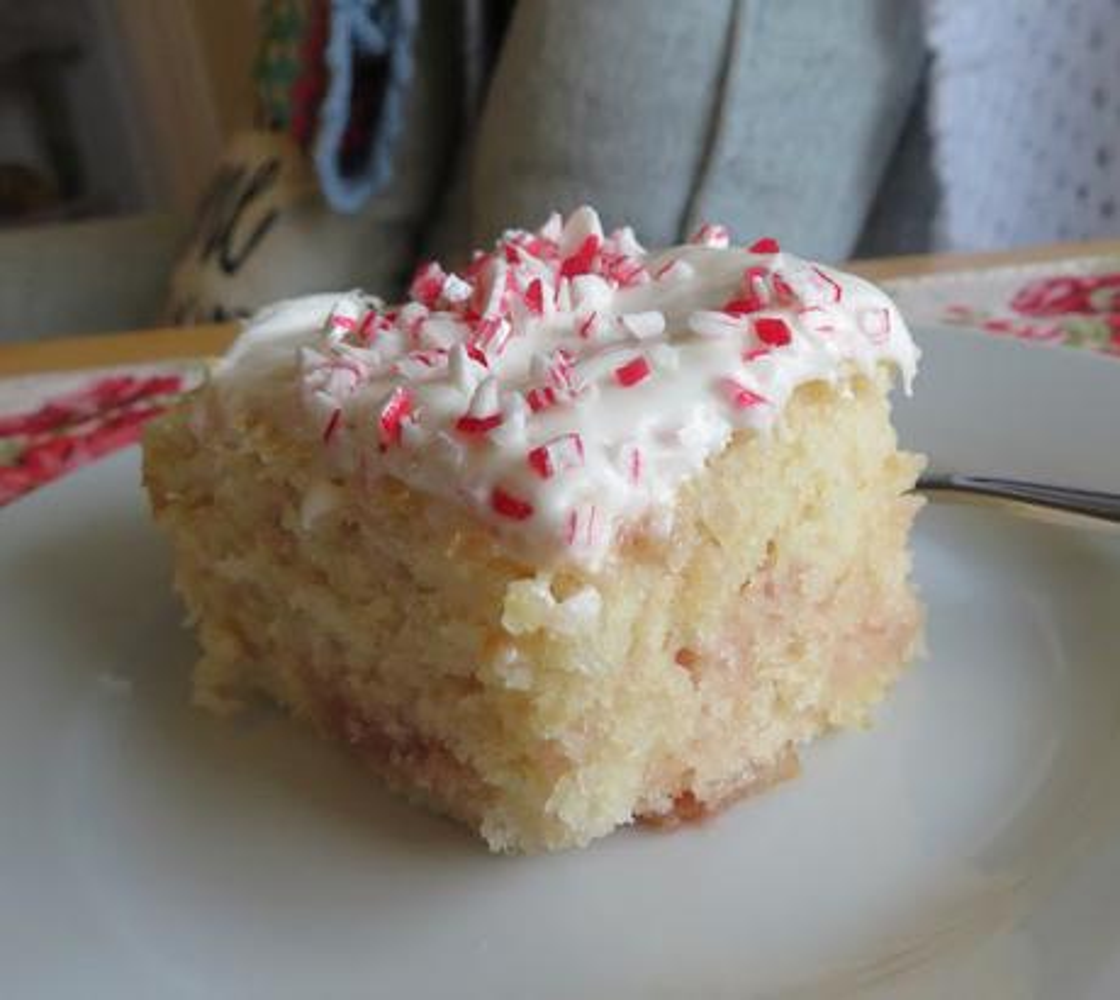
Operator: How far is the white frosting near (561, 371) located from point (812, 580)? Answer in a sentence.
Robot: As the crow flies, the white frosting near (561, 371) to point (812, 580) is 0.042 metres.
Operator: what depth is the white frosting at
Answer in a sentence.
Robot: Along the camera's viewing axis, the white frosting is 0.230 metres out.
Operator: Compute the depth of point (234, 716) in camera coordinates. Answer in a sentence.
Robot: Looking through the camera, point (234, 716) is about 0.267 metres away.
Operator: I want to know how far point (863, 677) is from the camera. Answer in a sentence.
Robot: In this image, the depth of point (863, 677) is roughly 0.257 metres.
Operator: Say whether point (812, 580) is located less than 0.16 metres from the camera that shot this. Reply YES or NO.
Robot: NO
